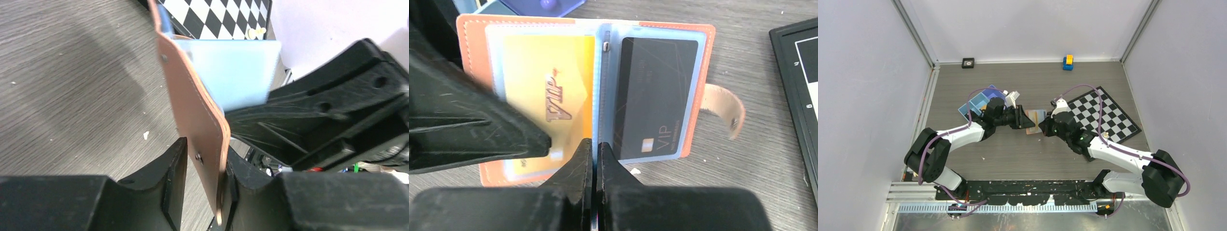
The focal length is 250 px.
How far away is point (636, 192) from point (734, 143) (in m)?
0.224

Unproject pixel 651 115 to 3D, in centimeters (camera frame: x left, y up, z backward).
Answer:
(-2.3, 0.0, -15.8)

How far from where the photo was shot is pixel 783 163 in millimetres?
216

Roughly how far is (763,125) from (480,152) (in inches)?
8.92

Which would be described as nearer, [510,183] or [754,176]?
[510,183]

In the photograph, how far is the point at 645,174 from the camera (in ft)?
0.824

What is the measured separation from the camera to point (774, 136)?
0.221 meters

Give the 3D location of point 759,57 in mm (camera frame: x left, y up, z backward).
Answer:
(-134, 53, -235)

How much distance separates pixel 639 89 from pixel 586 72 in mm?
33

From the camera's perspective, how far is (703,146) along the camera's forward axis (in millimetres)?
238

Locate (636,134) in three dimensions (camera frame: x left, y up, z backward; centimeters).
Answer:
(-1.4, -1.2, -15.7)

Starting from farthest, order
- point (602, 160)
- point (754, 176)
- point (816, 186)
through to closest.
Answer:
point (754, 176)
point (816, 186)
point (602, 160)

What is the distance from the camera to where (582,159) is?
11.0cm

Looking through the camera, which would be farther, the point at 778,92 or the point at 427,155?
the point at 778,92

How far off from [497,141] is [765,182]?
0.217m

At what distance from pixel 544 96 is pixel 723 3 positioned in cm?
21.2

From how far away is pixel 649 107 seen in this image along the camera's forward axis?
15.6 cm

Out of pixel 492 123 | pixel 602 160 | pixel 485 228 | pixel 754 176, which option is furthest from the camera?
pixel 754 176

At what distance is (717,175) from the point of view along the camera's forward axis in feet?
0.756

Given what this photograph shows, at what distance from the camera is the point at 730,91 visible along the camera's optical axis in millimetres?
236

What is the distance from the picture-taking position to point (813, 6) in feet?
0.747

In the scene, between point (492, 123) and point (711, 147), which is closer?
point (492, 123)

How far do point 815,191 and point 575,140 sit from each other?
182 millimetres
